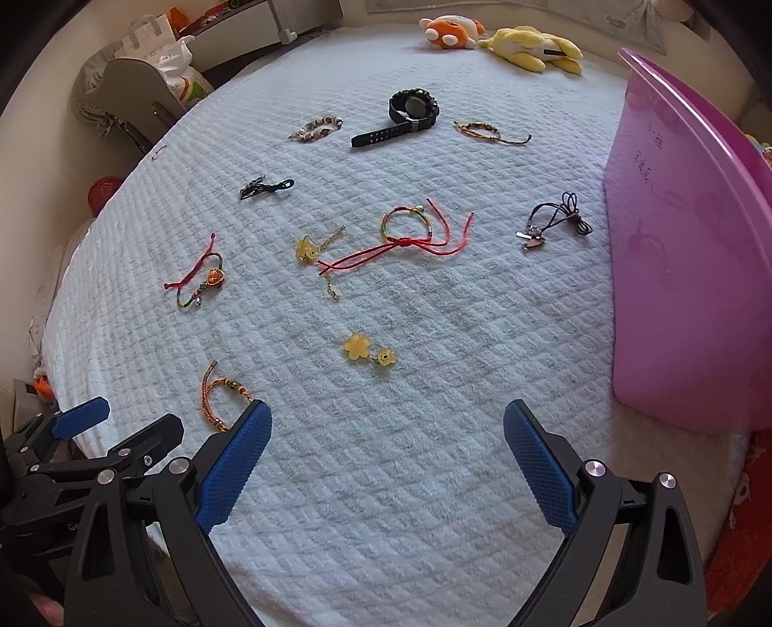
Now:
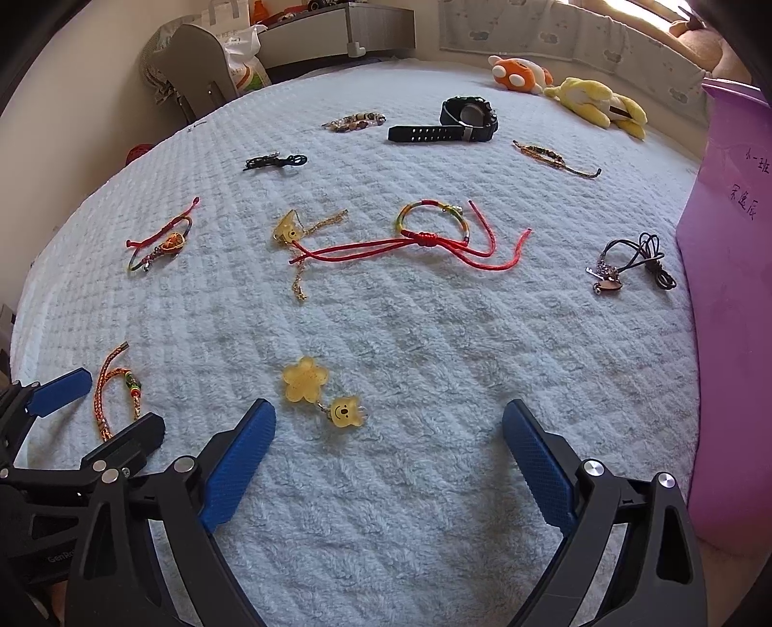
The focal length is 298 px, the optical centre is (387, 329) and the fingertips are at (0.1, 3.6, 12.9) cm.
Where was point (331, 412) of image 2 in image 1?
[378, 358]
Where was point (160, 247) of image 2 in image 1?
[205, 283]
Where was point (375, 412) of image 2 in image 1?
[400, 352]
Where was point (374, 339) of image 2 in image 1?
[389, 313]
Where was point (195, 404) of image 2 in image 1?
[290, 381]
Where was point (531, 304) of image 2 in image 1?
[478, 270]
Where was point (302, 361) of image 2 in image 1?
[352, 336]
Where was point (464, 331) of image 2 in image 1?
[439, 296]
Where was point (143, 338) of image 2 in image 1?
[228, 353]
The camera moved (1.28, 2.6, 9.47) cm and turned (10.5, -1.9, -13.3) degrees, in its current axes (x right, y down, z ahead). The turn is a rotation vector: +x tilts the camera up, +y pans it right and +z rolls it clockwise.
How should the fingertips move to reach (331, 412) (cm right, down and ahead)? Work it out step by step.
Match in image 1: (378, 358)
Lens distortion: small
Without the rotation = (378, 358) rotated by (-10.5, 1.9, 13.3) degrees = (375, 412)
Parallax in x = 375 − 331 = 44 px
Pixels from centre = 375 − 387 = -12 px
Depth = (focal length × move right − pixels from centre × move ahead) ÷ parallax = (298 × 1.28 − (-12) × 9.47) ÷ 44 = (381.44 − (-113.64)) ÷ 44 = 495.08 ÷ 44 = 11.3 cm
Right of the camera ≈ -2.2 cm
Down from the camera ≈ 3.3 cm
Offset = (right, down, depth) − fingertips = (-2.2, 3.3, 11.3) − (0.1, 3.6, 12.9) = (-2.3, -0.3, -1.6) cm
Would closing now pinch that exact spot? maybe
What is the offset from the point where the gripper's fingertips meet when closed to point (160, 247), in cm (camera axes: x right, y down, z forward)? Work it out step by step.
Match in image 1: (205, 283)
Lens distortion: too large to triangulate
Depth ≈ 17.6 cm
Right of the camera ≈ -17.8 cm
Down from the camera ≈ -6.5 cm
Offset = (right, down, depth) − fingertips = (-17.8, -6.5, 17.6) − (0.1, 3.6, 12.9) = (-17.9, -10.1, 4.7) cm
Would closing now pinch that exact spot? no
